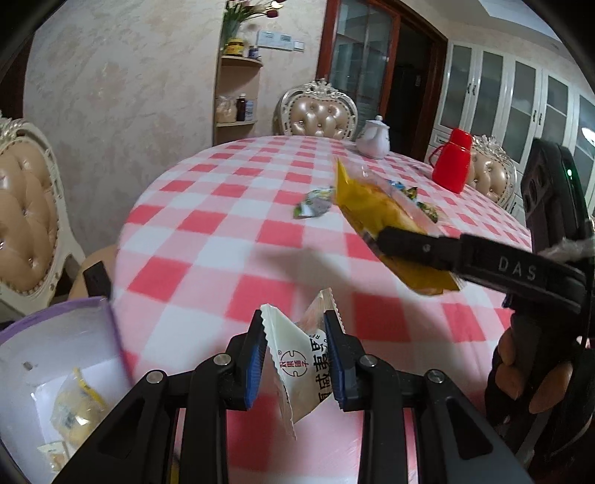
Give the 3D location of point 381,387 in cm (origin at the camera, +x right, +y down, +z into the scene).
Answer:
(2.8, 4.2, 6.1)

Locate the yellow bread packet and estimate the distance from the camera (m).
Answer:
[376, 212], 0.161 m

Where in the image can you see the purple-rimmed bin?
[56, 372]

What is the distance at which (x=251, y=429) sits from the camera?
0.11 metres

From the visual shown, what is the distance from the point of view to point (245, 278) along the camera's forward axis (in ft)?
0.72

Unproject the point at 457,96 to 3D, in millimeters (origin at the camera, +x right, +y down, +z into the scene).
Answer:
(1619, -1568, 1400)

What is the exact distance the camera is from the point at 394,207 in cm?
15.7

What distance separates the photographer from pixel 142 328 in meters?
0.16

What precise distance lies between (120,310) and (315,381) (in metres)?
0.18

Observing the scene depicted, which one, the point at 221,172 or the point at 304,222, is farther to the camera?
the point at 221,172

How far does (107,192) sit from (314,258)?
3.564 feet

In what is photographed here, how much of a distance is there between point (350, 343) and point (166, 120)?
3.527ft

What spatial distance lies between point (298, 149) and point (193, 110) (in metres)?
0.55

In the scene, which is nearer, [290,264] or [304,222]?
[290,264]

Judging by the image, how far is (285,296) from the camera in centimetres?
20.7

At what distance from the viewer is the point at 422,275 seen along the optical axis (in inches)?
5.44

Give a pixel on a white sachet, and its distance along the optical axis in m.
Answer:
(298, 376), 0.097 m

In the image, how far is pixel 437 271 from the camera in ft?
0.42

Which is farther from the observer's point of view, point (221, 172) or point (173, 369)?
point (221, 172)

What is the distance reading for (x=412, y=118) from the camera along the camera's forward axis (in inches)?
79.43
